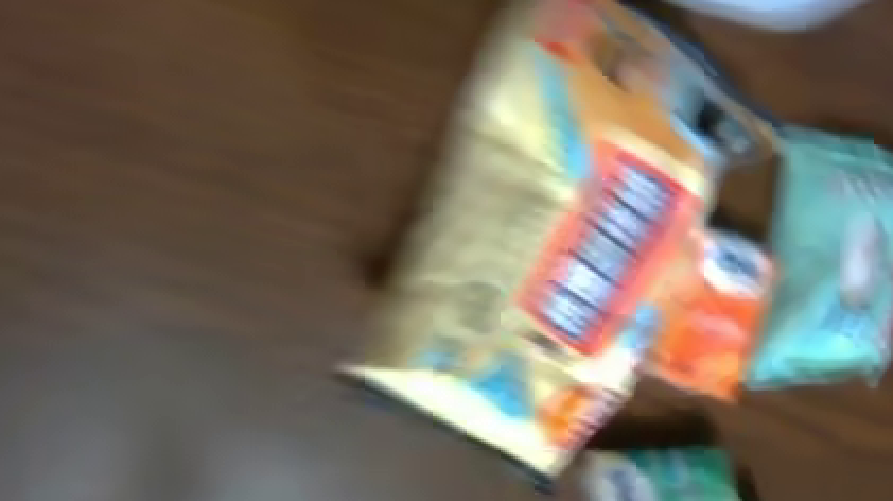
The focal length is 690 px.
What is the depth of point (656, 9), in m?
0.320
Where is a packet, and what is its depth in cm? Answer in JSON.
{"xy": [860, 196], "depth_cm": 32.2}
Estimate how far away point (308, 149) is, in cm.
29.6
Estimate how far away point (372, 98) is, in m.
0.298
